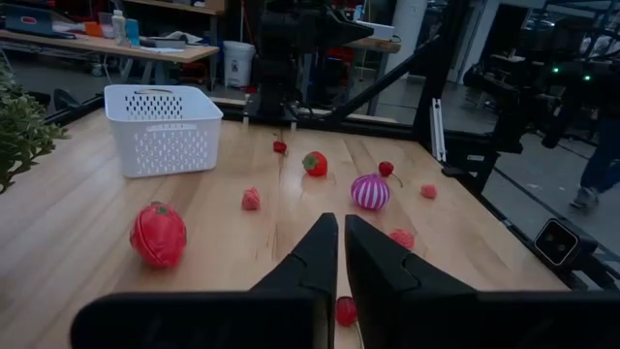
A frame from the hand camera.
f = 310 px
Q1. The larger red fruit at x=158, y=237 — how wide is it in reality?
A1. I'd estimate 55 millimeters.

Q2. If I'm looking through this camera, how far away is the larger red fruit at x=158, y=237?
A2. Depth: 283 millimeters.

